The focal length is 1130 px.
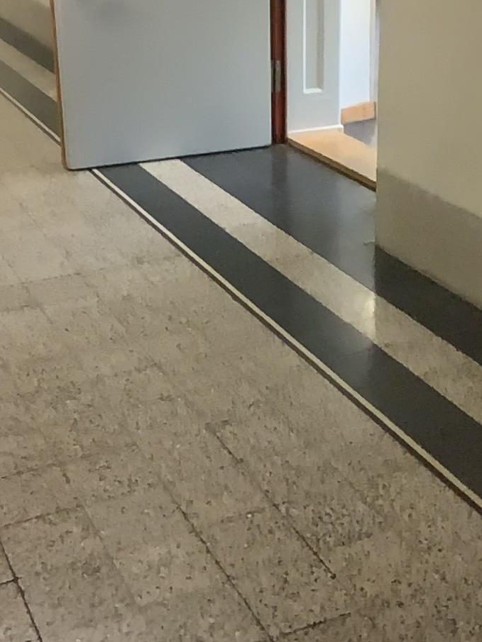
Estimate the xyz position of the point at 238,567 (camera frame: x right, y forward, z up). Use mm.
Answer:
(-4, 2441, -515)

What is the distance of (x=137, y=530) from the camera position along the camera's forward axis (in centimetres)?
257

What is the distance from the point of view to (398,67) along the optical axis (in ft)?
12.6

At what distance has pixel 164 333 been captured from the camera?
3523mm

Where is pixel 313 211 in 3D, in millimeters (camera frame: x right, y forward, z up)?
(293, 4555, 444)

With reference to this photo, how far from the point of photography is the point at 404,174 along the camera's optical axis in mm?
3987

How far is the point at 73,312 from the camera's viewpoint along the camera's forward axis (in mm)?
3672

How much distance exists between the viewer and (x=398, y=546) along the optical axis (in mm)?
2501

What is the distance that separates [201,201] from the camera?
4.67 metres

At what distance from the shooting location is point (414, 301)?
374cm

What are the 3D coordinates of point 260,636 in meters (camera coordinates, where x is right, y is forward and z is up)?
(0.04, 2.24, -0.60)

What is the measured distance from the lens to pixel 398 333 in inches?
138
